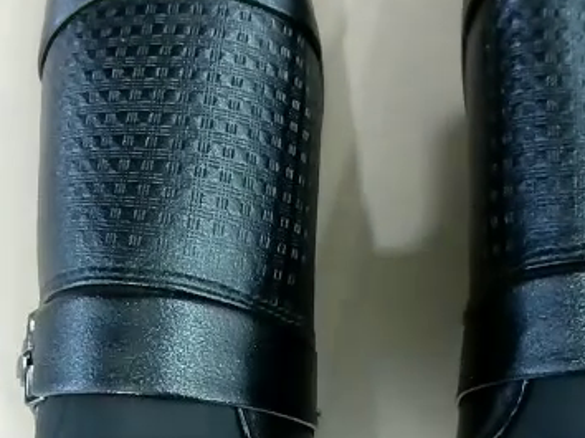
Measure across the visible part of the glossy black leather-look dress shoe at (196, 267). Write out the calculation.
Actual size ≈ 7.0 cm
Endpoints: (40, 265), (313, 269)
Size in the image = sqrt((313 - 40)^2 + (269 - 265)^2) = 273 px
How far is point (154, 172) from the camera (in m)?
0.133
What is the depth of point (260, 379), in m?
0.135
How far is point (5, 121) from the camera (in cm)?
19.3
